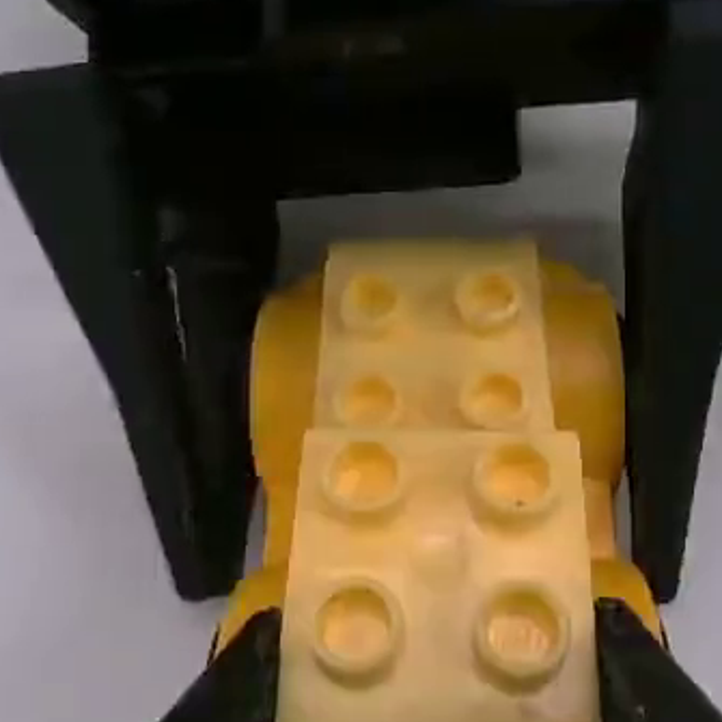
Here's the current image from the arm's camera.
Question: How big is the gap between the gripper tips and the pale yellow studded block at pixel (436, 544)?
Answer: 1.4 centimeters

